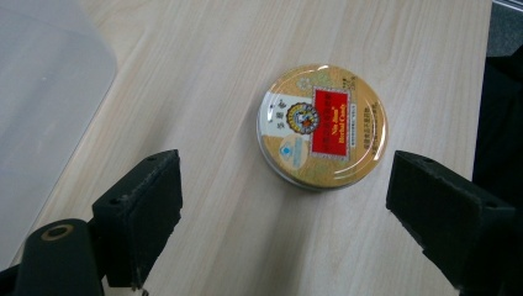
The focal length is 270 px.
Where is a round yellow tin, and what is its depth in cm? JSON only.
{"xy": [322, 126], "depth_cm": 14.3}
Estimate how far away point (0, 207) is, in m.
0.145
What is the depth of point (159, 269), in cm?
14.1
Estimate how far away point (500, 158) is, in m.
0.256
